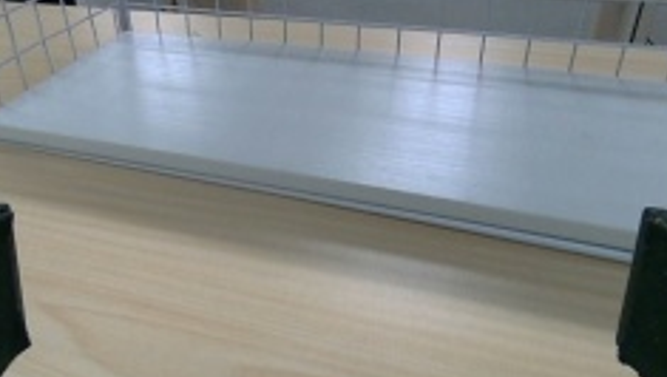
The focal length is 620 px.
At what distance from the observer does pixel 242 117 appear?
34.1cm

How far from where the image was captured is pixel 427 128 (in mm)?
329

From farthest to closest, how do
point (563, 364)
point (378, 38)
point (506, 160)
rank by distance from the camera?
point (378, 38), point (506, 160), point (563, 364)

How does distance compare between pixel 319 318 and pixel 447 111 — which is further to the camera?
pixel 447 111

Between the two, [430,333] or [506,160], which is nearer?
[430,333]

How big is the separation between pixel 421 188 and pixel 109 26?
34.5 cm

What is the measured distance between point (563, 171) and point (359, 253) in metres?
0.109

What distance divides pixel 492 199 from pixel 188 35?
293 mm

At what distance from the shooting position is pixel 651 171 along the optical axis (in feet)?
1.004

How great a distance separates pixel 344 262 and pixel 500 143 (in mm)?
113

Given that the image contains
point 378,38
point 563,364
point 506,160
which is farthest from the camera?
point 378,38

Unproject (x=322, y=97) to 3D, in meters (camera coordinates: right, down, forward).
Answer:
(-0.007, -0.053, 0.361)

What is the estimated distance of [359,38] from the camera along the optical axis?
0.448m

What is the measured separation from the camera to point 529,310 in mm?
238

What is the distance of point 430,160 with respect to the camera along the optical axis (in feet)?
0.989

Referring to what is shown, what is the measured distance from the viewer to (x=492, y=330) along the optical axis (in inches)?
9.06

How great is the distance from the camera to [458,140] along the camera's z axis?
0.318m

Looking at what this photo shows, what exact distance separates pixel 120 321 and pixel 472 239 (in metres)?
0.150

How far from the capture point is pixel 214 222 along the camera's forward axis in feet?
0.917

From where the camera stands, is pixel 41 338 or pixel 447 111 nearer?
pixel 41 338

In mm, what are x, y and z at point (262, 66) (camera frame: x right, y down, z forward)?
(-46, -79, 394)

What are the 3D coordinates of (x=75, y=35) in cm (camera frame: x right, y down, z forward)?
(-21.2, -12.6, 48.4)

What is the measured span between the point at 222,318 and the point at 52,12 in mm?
428
